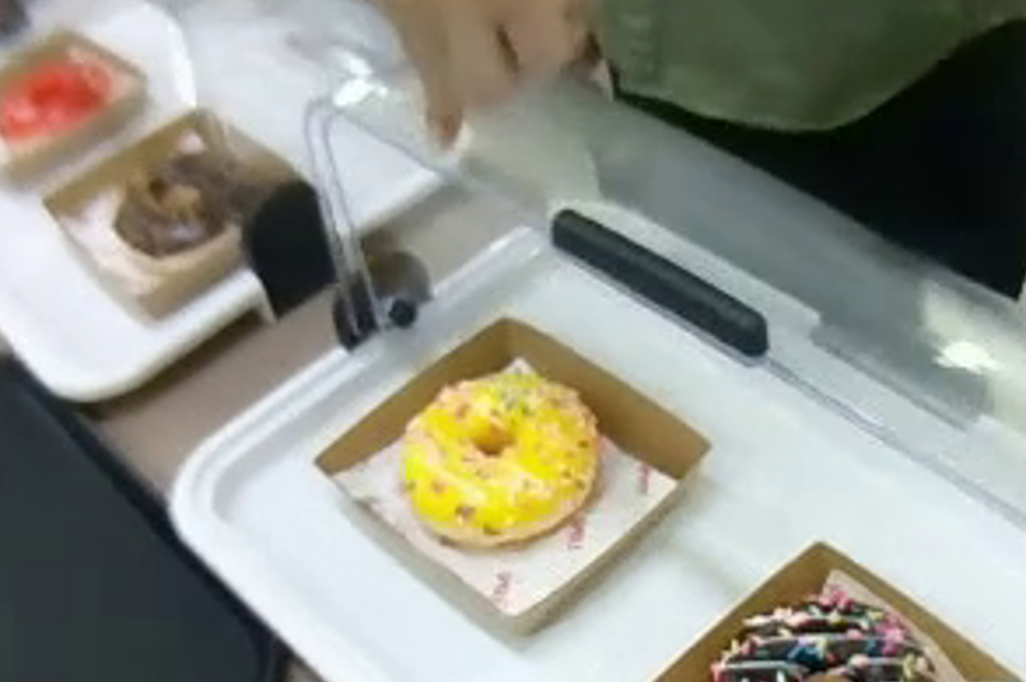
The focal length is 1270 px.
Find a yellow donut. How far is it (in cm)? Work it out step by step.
Position in the image: (502, 459)
Edge pixels: (404, 459), (597, 459)
Size in pixels = 597 − 404 = 193 px
Real size ≈ 9.1 cm
Depth = focal length × real size / size in pixels = 1270 × 9.1 / 193 = 59.9 cm
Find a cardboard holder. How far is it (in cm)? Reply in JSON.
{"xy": [642, 431], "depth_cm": 59.7}
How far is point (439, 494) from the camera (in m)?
0.57
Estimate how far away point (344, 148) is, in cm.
61.1
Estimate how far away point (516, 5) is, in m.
0.39
